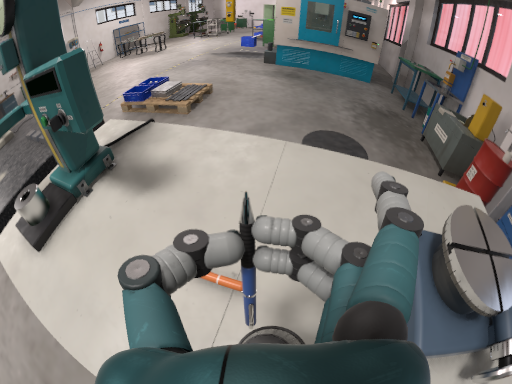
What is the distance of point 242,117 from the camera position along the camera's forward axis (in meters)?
2.475

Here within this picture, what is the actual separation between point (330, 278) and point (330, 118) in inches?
109.90

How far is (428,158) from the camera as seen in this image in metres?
2.106

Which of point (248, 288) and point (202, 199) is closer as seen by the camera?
point (248, 288)

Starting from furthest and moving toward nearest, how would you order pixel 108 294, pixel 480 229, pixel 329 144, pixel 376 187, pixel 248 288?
pixel 329 144
pixel 108 294
pixel 480 229
pixel 248 288
pixel 376 187

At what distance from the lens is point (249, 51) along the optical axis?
5595 mm

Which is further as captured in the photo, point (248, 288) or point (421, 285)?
point (421, 285)

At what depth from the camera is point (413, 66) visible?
253.6 cm

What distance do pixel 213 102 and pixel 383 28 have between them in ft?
12.379

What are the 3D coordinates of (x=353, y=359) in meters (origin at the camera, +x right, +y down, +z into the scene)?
(0.017, 0.029, 0.027)

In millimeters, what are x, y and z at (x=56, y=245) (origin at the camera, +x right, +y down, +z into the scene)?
(-470, 126, 352)

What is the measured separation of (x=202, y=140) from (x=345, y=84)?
4.117 meters

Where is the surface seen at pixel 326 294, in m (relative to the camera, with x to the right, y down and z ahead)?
(0.037, 0.054, 0.101)

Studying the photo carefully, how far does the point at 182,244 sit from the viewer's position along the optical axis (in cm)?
11.0

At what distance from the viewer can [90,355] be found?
0.217 metres

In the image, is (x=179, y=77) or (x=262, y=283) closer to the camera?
(x=262, y=283)

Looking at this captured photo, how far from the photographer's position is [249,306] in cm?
14.9

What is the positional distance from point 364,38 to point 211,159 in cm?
465.3

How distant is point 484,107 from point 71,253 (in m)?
3.092

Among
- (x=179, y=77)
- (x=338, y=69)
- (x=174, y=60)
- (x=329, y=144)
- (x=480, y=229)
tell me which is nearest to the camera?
(x=480, y=229)

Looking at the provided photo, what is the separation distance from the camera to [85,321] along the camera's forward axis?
257mm

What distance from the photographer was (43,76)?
0.209 m

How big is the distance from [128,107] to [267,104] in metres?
2.035
